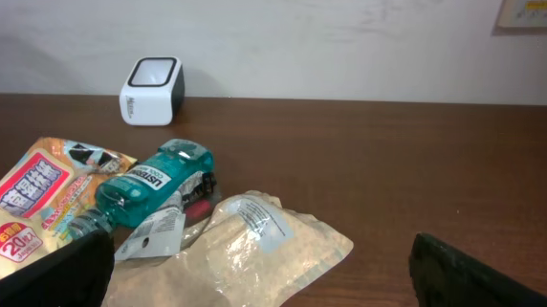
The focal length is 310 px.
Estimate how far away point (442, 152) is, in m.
0.44
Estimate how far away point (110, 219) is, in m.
0.31
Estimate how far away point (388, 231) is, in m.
0.32
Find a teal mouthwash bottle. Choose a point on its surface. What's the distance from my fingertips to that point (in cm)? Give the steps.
Where the fingertips would meet: at (259, 247), depth ≈ 9.5 cm
Teal mouthwash bottle: at (132, 193), depth ≈ 32.3 cm
Ahead = object depth − fingertip depth = 32.3 − 9.5 = 22.8 cm
Right of the fingertips ≈ -13.3 cm
Down from the fingertips ≈ 2.8 cm
Distance = √(ahead² + right² + down²) = √(22.8² + (-13.3)² + 2.8²) = 26.5 cm
